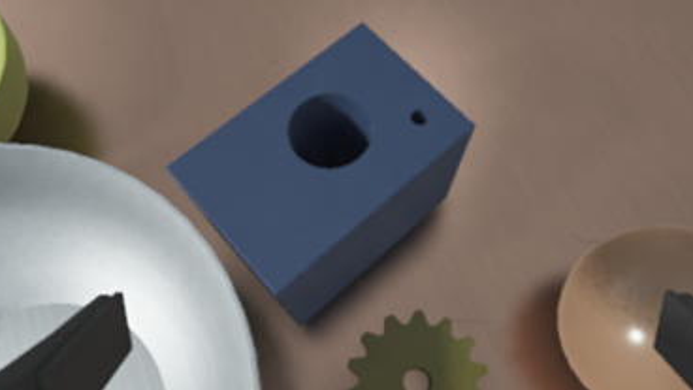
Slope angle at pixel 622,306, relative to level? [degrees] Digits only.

48

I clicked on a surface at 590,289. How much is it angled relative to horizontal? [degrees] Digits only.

67

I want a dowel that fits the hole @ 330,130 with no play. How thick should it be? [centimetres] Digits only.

3

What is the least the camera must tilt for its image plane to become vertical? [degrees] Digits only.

68

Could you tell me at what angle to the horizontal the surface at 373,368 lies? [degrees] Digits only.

0

